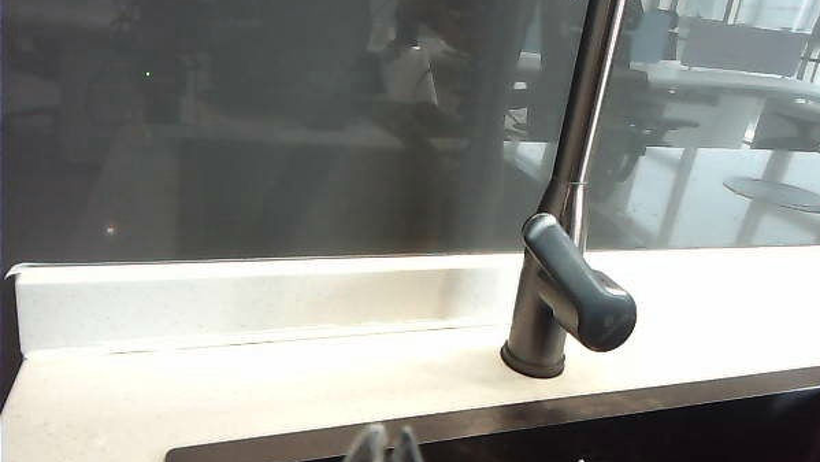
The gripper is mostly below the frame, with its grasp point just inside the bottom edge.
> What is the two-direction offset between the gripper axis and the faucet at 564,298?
right: 0.077 meters, down: 0.153 meters
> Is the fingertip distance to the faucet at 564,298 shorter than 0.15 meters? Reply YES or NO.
NO
